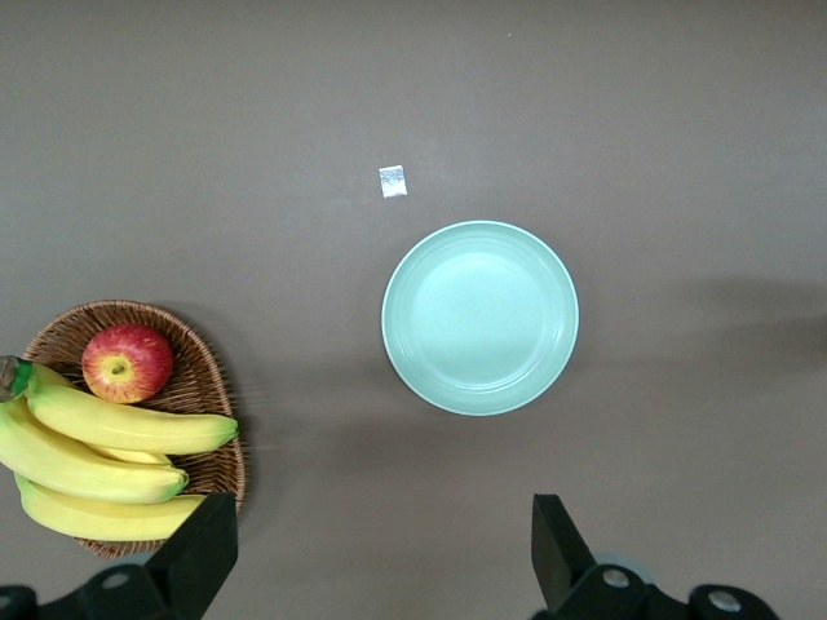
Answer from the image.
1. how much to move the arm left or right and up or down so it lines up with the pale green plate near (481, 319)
Right: 0.075 m, up: 0.027 m
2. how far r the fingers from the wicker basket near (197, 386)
0.407 m
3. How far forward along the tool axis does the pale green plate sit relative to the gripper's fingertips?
0.359 m
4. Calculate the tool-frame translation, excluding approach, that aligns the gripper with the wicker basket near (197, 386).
Left: 0.216 m, down: 0.041 m
